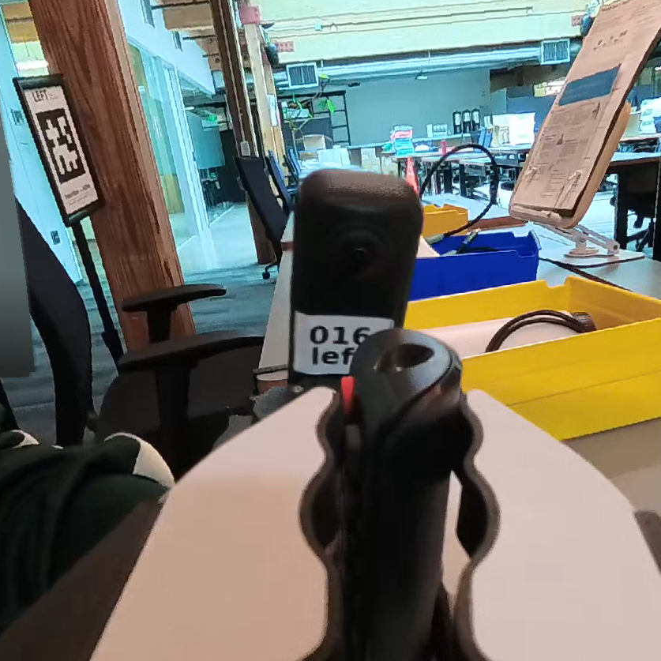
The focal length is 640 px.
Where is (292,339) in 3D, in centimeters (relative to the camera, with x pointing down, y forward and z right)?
(0.6, 25.8, -1.3)

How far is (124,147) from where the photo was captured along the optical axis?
1850mm

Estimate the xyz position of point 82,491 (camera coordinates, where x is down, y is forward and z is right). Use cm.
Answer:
(9.7, 37.7, -14.1)

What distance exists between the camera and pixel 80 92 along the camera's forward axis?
1823 mm

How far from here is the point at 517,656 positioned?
6.6 cm

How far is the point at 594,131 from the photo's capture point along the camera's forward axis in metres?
1.210

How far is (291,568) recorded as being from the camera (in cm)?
8.1

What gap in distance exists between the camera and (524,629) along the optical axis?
69 mm

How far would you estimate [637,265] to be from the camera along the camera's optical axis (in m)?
1.197

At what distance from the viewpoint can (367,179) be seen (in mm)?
231

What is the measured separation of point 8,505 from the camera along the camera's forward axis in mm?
373

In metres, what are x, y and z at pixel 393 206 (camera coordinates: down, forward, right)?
(-0.040, 0.226, 0.023)
